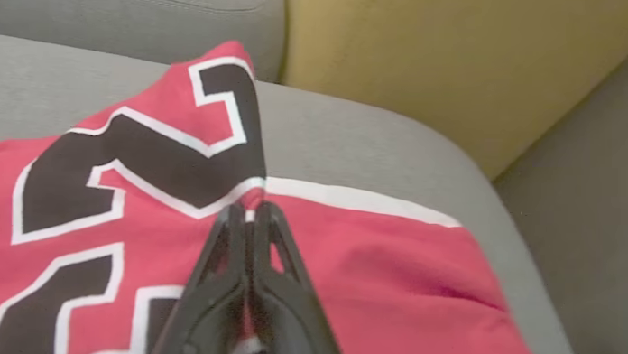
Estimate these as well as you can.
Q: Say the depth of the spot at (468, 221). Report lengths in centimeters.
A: 36.0 centimeters
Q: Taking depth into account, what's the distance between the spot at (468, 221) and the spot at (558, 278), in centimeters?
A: 25.9 centimeters
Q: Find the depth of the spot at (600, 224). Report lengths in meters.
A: 0.510 meters
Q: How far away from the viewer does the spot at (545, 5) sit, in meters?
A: 0.408 meters
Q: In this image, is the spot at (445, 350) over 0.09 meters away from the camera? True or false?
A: true
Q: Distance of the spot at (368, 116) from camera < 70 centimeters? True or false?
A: true
